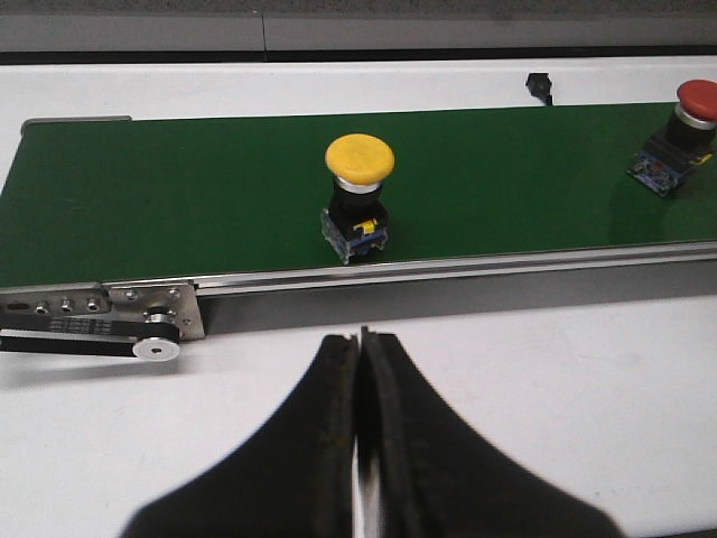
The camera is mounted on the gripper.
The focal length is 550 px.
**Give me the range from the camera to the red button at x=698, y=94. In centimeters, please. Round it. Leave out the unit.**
36

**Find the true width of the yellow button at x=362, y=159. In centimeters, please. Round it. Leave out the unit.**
4

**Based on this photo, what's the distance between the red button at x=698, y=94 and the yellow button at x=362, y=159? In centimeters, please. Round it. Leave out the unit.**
24

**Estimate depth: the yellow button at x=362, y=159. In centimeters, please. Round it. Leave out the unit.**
30

